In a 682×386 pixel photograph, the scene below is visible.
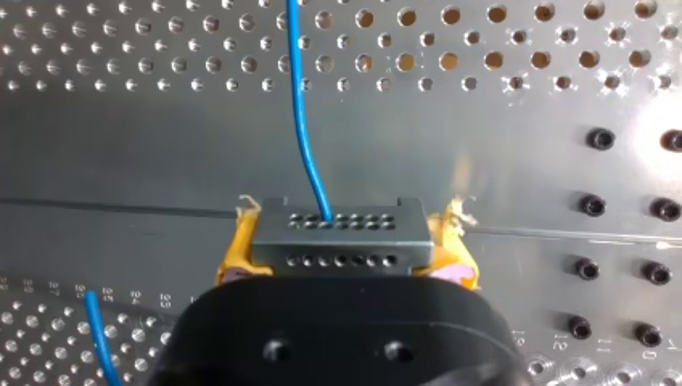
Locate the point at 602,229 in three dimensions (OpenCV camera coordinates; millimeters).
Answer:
(122, 14, 224)

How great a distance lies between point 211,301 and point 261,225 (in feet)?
0.136

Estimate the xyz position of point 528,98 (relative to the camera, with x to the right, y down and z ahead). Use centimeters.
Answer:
(8.6, -4.6, 22.1)

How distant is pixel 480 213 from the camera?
236 millimetres

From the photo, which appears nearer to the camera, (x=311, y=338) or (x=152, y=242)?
(x=311, y=338)

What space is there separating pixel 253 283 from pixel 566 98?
7.32 inches

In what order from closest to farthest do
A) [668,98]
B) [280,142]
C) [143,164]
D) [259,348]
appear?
[259,348] → [668,98] → [280,142] → [143,164]

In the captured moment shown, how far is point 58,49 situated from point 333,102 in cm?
16.2

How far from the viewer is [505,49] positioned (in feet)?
0.718

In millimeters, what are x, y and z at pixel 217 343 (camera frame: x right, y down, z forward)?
(-19, 22, 74)

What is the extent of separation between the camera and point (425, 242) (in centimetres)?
11.4

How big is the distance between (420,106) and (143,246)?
17.9 centimetres

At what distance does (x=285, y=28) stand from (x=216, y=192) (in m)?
0.095

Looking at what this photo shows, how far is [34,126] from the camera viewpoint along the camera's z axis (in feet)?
0.941

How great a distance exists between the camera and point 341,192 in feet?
0.821

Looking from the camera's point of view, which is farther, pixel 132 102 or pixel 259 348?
pixel 132 102

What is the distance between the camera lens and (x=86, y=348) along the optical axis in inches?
12.26

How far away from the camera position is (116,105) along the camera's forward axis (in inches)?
10.67

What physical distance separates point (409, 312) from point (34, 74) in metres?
0.289

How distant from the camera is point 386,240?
0.114m

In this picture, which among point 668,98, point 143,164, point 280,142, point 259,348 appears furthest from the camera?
point 143,164

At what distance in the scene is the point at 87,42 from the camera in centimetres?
26.7
